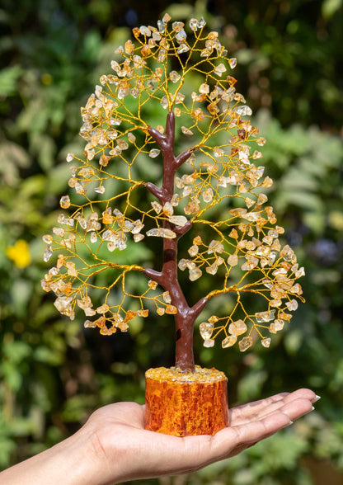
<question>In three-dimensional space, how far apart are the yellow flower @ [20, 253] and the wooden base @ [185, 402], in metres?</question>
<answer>The estimated distance from the wooden base @ [185, 402] to the yellow flower @ [20, 253] is 0.520 m.</answer>
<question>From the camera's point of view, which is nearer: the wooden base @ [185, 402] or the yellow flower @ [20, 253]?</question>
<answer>Measured from the camera, the closer of the wooden base @ [185, 402] and the yellow flower @ [20, 253] is the wooden base.</answer>
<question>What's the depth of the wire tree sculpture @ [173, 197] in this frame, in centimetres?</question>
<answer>Looking through the camera, the wire tree sculpture @ [173, 197] is about 59.6 cm away.</answer>
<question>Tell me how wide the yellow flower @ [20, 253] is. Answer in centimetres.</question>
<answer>From the image, the width of the yellow flower @ [20, 253] is estimated at 3.5 cm.</answer>
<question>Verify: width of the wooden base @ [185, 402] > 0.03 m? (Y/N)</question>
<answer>Y</answer>
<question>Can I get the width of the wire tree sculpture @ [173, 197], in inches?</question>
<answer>The width of the wire tree sculpture @ [173, 197] is 6.3 in.</answer>
